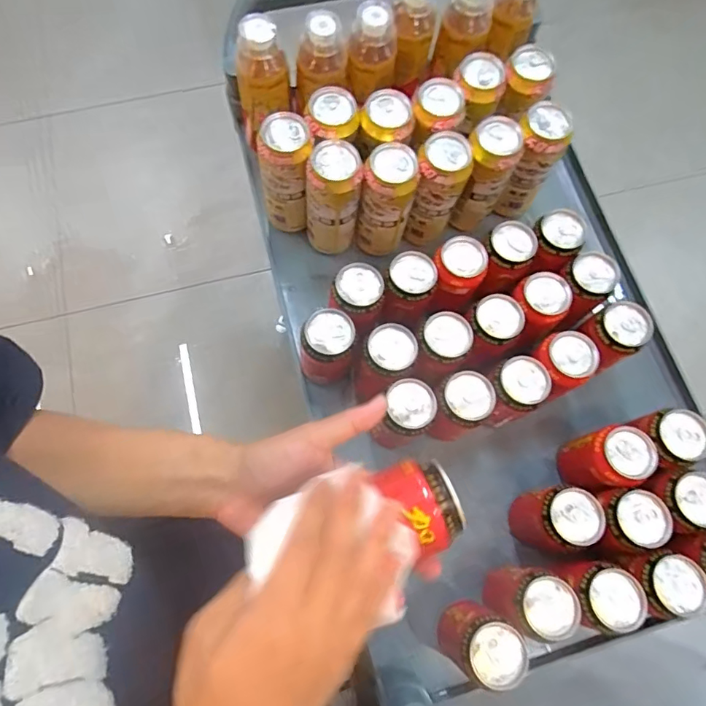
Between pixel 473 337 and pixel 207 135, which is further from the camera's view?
pixel 207 135

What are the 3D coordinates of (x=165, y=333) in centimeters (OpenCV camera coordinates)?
(-62.4, -6.5, 166.5)

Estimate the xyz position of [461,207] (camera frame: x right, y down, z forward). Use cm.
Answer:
(14.4, -19.4, 66.4)

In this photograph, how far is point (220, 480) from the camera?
361 mm

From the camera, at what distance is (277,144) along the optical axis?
54.9cm

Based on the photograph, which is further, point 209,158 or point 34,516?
point 209,158

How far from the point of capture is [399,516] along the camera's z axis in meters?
0.321

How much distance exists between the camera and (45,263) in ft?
5.530

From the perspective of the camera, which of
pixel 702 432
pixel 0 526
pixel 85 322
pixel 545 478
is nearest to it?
pixel 0 526

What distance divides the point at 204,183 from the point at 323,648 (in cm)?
168.5

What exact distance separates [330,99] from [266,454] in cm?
43.7

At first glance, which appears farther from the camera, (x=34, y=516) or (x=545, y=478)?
(x=545, y=478)

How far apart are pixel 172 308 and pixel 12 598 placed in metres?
1.479

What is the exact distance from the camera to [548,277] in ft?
1.921

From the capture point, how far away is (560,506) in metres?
0.509

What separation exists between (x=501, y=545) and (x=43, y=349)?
1564 mm

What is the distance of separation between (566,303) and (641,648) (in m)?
0.622

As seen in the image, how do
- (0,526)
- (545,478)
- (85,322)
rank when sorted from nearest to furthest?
1. (0,526)
2. (545,478)
3. (85,322)

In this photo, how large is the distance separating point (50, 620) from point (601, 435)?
1.695 feet

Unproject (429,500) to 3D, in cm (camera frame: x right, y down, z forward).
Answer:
(5.3, 10.2, 34.5)

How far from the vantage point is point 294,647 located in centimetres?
26.9

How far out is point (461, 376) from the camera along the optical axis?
549 mm

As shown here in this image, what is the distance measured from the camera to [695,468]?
52.5 cm
